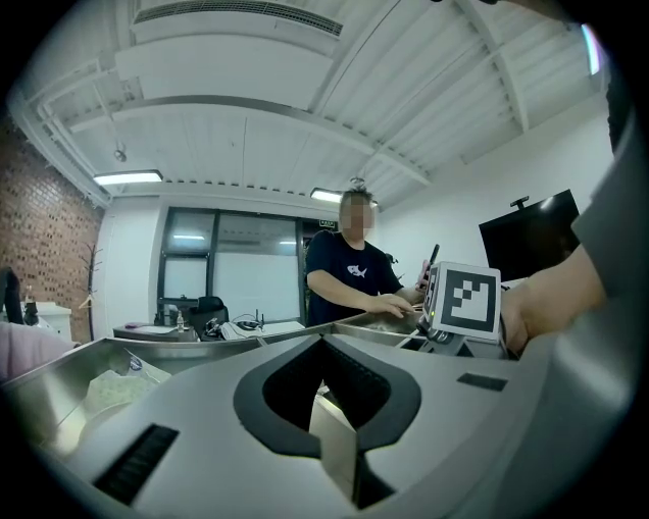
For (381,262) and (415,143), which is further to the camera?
(415,143)

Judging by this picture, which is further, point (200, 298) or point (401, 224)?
point (401, 224)

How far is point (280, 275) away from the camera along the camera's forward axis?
2.994 m

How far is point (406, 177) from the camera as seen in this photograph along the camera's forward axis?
2.609m

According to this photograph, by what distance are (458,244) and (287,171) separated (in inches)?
125.85

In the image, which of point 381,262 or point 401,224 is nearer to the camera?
point 381,262

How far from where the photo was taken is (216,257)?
251.5 cm

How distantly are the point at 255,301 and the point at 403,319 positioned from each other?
2.765 metres

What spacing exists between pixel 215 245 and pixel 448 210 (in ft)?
14.204

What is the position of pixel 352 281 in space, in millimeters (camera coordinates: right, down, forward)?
(134, 108, 724)

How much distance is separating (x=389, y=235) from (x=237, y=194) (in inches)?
132.11

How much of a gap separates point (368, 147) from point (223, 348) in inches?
93.11

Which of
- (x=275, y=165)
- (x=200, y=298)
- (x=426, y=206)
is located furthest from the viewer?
(x=426, y=206)

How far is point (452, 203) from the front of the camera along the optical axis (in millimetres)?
2192

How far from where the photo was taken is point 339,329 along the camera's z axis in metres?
0.405

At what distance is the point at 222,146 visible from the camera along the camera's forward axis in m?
1.584

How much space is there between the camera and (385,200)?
3.493m

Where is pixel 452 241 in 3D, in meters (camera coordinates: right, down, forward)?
(2.262, -0.323, 2.251)

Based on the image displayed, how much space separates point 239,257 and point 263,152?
6.161ft

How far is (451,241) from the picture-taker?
2270mm

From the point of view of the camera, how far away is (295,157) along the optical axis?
2.060 metres

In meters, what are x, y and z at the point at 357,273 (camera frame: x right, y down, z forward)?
(0.161, 0.070, 0.735)

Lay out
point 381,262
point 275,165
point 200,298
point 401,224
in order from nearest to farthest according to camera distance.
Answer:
point 381,262, point 200,298, point 275,165, point 401,224
